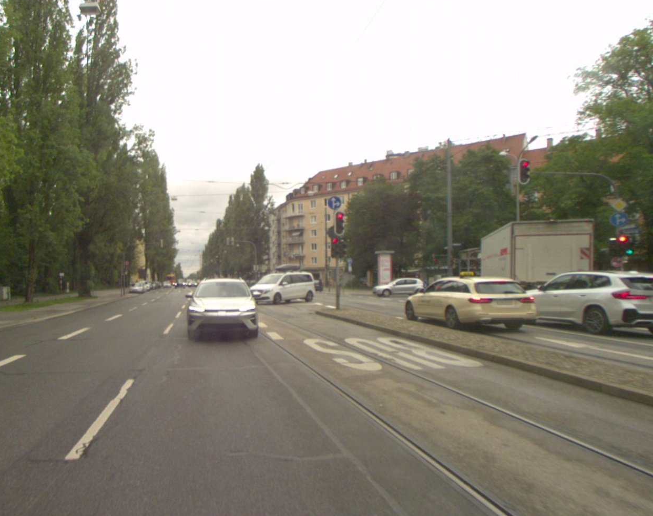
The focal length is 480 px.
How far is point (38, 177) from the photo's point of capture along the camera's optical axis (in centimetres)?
2465

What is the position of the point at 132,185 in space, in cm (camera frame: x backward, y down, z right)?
(-3653, -590, -1588)

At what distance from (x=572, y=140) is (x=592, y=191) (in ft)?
17.4

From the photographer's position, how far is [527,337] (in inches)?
547

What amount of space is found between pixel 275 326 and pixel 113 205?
2647cm

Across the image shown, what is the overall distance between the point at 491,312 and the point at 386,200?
5106 cm

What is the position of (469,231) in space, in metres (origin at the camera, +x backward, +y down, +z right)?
(-54.45, -2.56, 13.56)

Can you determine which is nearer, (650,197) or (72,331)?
(72,331)

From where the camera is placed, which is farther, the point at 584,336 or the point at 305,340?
the point at 584,336

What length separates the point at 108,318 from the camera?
19.5m

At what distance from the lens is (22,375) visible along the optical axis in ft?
24.9

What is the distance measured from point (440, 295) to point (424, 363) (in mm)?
6143

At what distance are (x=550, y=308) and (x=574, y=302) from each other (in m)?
0.86

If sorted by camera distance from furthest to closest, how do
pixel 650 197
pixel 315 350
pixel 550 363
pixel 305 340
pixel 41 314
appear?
1. pixel 650 197
2. pixel 41 314
3. pixel 305 340
4. pixel 315 350
5. pixel 550 363

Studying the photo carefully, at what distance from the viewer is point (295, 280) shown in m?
29.9

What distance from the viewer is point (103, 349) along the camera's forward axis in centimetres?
1042

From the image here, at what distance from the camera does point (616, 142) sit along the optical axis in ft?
169

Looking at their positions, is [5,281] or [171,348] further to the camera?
[5,281]

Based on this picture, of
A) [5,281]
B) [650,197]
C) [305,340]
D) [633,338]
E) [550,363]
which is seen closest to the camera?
[550,363]

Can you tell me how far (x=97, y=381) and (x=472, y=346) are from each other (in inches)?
301

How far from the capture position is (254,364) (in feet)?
29.1

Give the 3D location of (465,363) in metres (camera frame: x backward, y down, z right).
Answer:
(-9.49, 1.95, 2.34)

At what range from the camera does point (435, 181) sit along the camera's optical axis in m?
57.5
